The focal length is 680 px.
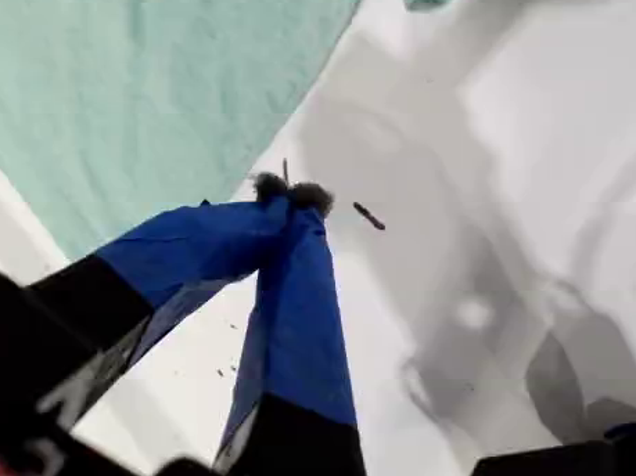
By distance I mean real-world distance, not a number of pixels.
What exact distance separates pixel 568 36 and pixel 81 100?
219 millimetres

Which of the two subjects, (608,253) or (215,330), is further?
(215,330)

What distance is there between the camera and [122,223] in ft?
1.084

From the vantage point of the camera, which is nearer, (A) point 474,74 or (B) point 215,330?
(A) point 474,74

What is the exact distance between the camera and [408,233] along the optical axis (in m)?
0.261

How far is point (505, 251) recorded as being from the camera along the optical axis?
23.9cm

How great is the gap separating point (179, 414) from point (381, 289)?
13.7cm

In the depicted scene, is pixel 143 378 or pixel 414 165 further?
pixel 143 378

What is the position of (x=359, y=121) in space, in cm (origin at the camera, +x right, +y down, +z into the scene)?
(1.6, -4.4, 25.9)

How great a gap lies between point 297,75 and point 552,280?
4.71 inches

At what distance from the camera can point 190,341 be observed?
0.331 metres

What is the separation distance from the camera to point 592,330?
0.748 ft

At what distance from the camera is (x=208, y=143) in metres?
0.294

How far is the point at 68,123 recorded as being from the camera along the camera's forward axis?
1.080 ft

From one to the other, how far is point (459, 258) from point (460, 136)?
4.4 cm

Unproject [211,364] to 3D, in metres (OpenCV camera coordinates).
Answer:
(-0.052, 0.062, 0.329)

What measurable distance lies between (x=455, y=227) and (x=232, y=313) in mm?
119

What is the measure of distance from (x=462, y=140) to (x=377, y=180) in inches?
1.49

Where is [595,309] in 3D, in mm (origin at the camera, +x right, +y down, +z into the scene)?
(88, 23, 226)

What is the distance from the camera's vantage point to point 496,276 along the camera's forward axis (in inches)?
9.58

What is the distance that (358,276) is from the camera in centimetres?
28.1
